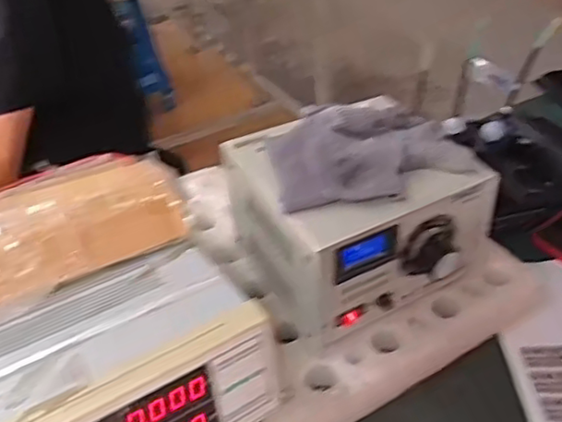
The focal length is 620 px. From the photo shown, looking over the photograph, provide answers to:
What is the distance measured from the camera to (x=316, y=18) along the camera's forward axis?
1.832 meters

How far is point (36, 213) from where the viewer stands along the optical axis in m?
0.488

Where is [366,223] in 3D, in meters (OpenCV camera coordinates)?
(0.072, 0.009, 0.503)

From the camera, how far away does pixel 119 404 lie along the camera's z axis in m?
0.400

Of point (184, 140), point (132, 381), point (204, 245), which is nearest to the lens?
point (132, 381)

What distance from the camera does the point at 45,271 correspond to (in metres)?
0.476

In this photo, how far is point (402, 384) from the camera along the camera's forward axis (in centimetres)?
54.3

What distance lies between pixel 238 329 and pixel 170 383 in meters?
0.052

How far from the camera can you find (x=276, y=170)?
52.3 centimetres

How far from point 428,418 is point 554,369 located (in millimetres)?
127

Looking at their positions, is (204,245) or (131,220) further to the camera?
(204,245)

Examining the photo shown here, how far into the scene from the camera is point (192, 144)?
6.939 ft

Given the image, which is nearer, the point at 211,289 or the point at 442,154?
the point at 211,289

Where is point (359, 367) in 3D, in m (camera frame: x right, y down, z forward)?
(0.070, 0.132, 0.540)

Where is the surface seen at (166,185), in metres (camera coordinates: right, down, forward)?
(-0.089, -0.022, 0.516)

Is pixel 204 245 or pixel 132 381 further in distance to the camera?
pixel 204 245

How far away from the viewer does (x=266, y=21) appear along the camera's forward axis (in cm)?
264.1

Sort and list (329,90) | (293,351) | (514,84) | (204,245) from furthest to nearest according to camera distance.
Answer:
1. (329,90)
2. (514,84)
3. (204,245)
4. (293,351)

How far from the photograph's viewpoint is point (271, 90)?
2280mm

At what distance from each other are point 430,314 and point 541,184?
0.860ft

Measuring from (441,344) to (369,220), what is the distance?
0.153m

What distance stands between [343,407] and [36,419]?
23.7 cm

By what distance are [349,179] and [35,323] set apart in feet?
0.803
